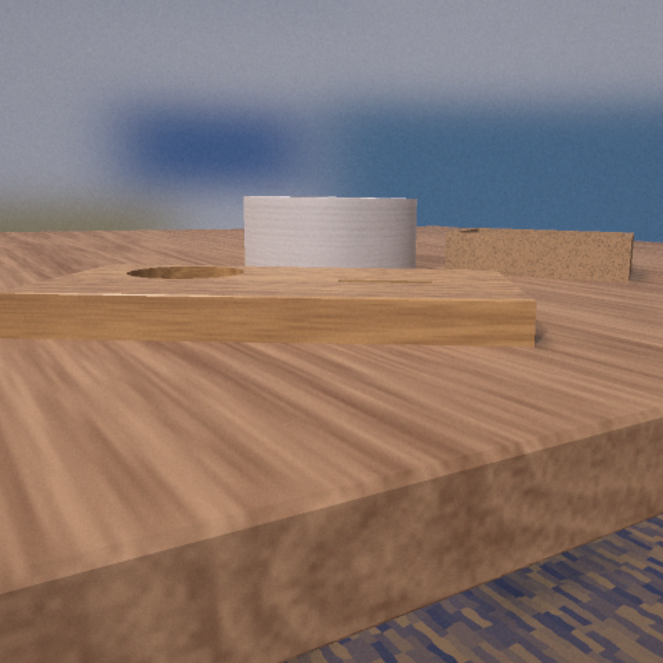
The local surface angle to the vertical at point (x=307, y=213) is 0°.
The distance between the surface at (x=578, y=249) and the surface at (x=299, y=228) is 0.17m.
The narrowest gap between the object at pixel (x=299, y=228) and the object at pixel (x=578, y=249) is 0.02m.
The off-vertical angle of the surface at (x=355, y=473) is 90°.
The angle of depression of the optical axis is 11°.
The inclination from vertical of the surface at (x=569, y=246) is 0°.
